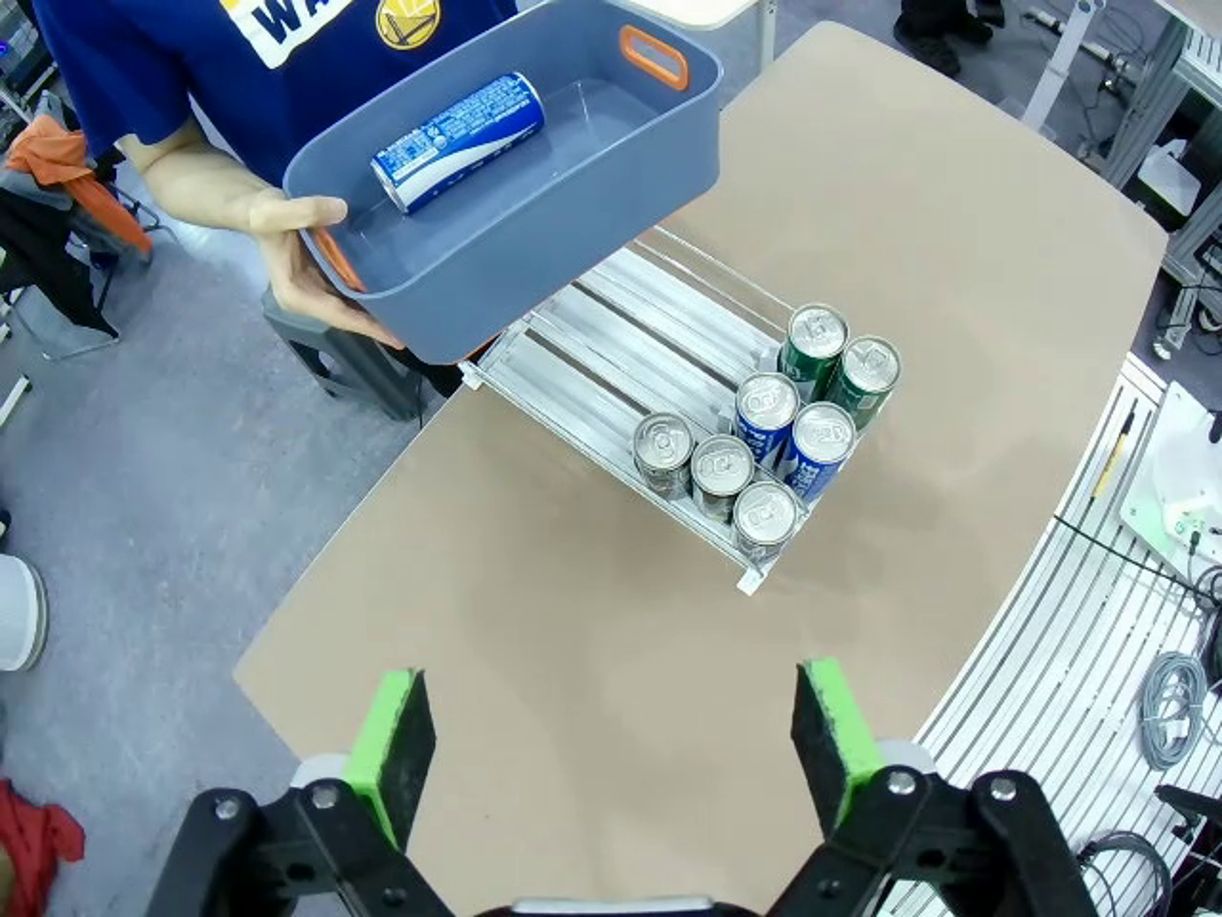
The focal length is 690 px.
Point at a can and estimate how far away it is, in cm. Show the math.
Position in the image: (764, 447)
Edges: (746, 441), (782, 374)
Apparent size = sqrt((782 - 746)^2 + (441 - 374)^2) = 76 px
Physical size: about 6.3 cm
Distance from the camera = focal length * physical size / apparent size = 690 * 6.3 / 76 = 57.2 cm
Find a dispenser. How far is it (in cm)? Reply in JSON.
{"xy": [640, 325], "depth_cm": 73.0}
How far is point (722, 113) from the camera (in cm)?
80.1
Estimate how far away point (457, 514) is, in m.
0.698
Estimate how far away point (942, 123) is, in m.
0.766
